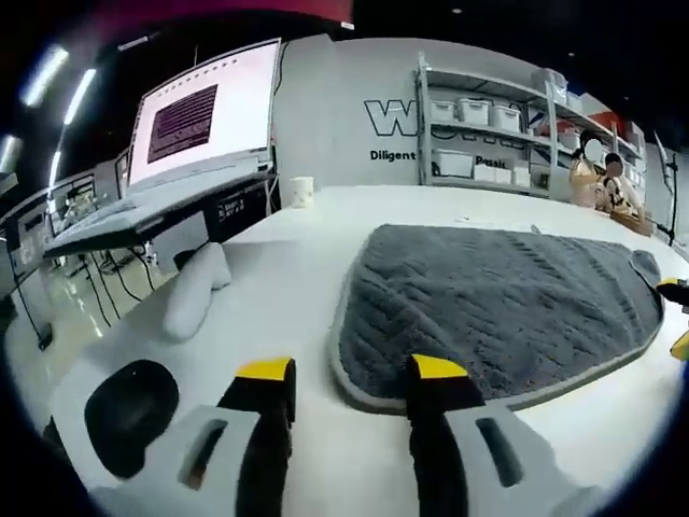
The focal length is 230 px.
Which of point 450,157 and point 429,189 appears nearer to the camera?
point 429,189

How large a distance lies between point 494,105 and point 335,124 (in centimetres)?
205.1

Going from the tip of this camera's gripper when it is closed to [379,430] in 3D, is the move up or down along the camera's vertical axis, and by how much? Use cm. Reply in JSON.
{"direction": "down", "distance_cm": 4.2}

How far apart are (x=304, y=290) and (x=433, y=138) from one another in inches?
106.68

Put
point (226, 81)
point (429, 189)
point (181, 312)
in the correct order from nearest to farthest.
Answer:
point (181, 312) < point (226, 81) < point (429, 189)

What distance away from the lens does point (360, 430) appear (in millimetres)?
97

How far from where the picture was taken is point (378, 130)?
235.8 cm

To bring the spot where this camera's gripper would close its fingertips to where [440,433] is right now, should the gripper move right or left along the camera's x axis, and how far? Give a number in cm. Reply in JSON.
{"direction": "right", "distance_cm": 3.2}

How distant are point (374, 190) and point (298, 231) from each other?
0.535m

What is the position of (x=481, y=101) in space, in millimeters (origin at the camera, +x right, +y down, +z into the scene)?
(1237, -1452, 1469)

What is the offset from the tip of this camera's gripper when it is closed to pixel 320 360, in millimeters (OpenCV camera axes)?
(-17, 21, 23)

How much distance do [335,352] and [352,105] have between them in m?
2.807

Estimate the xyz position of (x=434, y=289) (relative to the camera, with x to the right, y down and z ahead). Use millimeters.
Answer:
(82, 30, 207)

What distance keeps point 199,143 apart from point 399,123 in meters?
2.584

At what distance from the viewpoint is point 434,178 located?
2036 mm

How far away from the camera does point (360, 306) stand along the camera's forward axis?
0.616 feet

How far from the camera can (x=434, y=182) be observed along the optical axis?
2.057 m

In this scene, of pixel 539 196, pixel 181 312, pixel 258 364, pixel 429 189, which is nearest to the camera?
pixel 258 364

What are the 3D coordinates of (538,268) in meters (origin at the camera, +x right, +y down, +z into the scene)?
(0.251, 0.014, 0.222)

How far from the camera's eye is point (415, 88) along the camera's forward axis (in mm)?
2062

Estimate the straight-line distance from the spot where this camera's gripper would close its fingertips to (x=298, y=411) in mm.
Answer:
50

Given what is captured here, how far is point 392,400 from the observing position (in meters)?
0.110

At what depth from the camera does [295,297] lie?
0.724ft

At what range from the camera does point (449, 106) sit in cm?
172.2

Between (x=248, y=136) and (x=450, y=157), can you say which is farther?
(x=450, y=157)

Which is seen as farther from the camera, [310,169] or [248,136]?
[310,169]

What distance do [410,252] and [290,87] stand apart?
2868 mm
